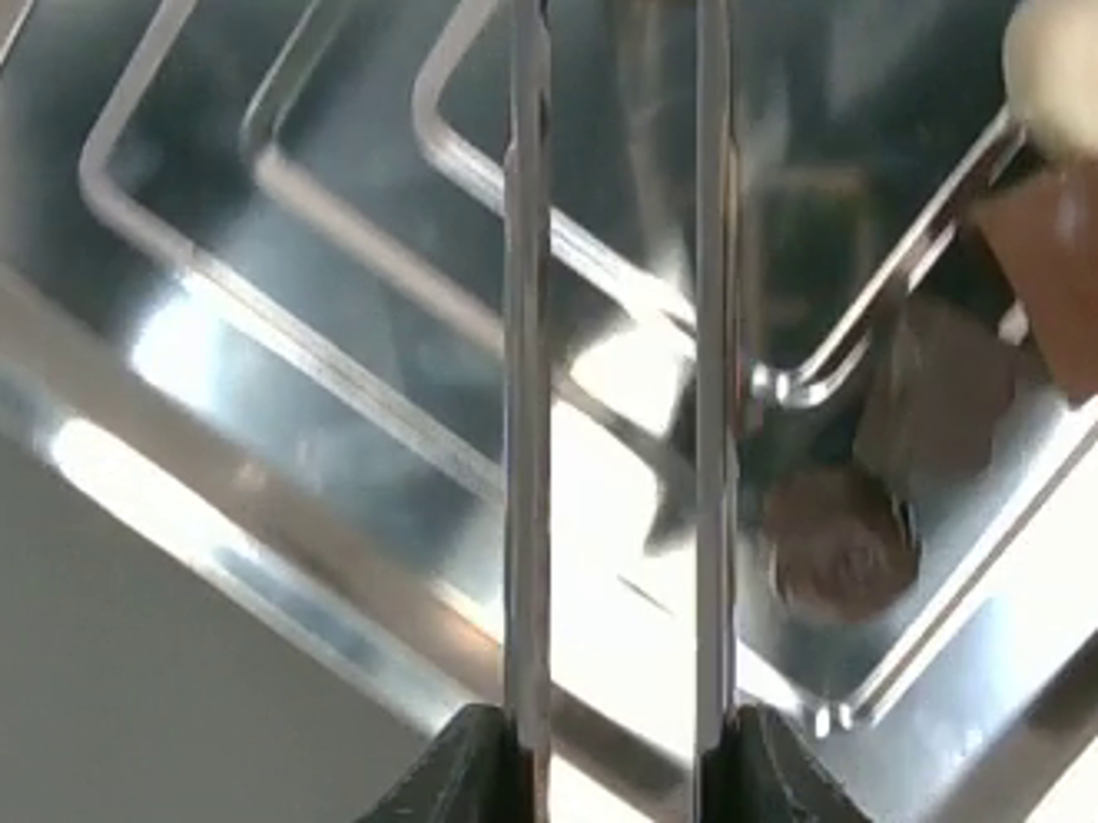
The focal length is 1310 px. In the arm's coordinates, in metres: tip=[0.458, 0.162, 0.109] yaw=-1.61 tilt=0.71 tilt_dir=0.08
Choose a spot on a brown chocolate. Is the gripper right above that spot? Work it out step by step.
Brown chocolate: pixel (1066, 243)
Going straight down, the gripper lands at: (682, 581)
Error right in the image ≈ 0.061 m
Error up in the image ≈ 0.059 m
Image right, in the arm's axes = (cos(yaw), sin(yaw)) = (cos(-1.61), sin(-1.61)) = (-0.039, -0.999)
Image up, in the arm's axes = (-sin(yaw), cos(yaw)) = (0.999, -0.039)
Move = error right · image right + error up · image up = 0.061 · (-0.039, -0.999) + 0.059 · (0.999, -0.039) = (0.057, -0.063) m
New position = tip + move = (0.458, 0.162) + (0.057, -0.063) = (0.515, 0.099) m
Length of the move = √(0.057² + (-0.063)²) = 0.085 m
Lined up (within 0.02 m)? 0.085 ≥ 0.02, so no
